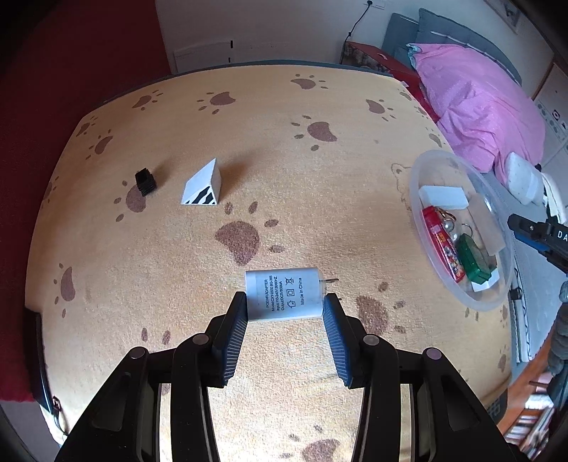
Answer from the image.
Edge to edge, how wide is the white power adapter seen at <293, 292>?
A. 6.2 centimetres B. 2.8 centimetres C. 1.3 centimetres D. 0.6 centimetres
B.
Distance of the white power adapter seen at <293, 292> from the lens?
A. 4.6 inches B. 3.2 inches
A.
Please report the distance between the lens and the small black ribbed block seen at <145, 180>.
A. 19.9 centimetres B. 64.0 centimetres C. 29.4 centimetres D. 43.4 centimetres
A.
